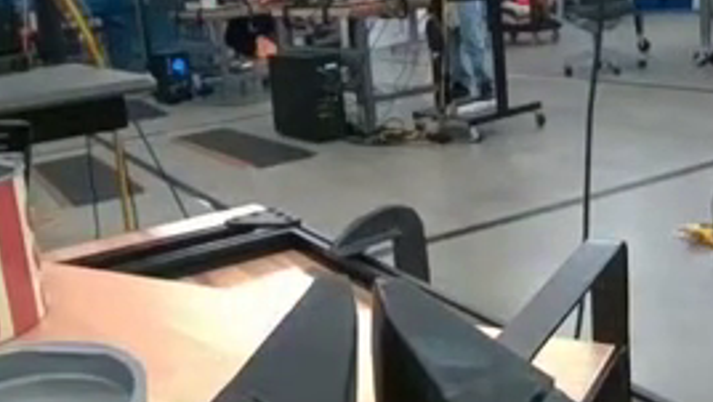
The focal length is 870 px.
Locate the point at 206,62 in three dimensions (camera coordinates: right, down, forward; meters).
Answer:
(-1.070, -0.978, 5.964)

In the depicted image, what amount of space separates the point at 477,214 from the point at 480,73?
1.706m

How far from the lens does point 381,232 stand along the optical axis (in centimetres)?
80.1

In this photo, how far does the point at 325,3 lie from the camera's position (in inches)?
208.05

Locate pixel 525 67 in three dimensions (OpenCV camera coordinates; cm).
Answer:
(121.2, -97.3, 632.0)

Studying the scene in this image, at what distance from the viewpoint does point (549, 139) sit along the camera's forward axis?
5.065 m

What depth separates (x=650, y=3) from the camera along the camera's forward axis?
20.819 feet

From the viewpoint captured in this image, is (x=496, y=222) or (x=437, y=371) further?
(x=496, y=222)

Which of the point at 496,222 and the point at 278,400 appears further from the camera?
the point at 496,222

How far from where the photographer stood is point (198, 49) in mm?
5903

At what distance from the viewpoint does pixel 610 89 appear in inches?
235.32

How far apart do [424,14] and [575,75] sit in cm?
137.5

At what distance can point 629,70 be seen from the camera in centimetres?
638.2

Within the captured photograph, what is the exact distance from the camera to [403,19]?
529.3 cm

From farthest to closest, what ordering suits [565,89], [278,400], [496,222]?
[565,89] > [496,222] > [278,400]

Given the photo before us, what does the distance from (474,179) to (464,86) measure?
1.124 meters

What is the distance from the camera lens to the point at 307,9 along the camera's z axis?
5383 millimetres

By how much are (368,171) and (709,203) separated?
1669mm

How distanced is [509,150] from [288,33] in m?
1.754

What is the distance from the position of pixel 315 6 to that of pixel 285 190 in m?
1.476

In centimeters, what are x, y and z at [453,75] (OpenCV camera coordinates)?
(58.4, -77.4, 532.2)

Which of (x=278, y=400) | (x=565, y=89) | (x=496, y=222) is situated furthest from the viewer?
(x=565, y=89)
